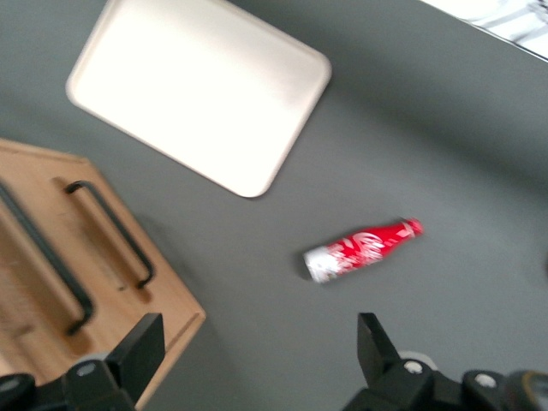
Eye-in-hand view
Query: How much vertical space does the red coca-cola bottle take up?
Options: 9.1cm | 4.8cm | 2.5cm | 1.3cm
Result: 4.8cm
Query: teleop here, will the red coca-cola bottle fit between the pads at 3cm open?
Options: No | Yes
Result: No
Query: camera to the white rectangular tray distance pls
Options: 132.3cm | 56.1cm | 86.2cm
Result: 56.1cm
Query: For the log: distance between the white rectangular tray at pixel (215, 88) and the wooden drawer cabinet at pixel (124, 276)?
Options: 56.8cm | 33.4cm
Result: 33.4cm
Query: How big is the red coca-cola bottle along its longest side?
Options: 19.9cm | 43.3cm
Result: 19.9cm
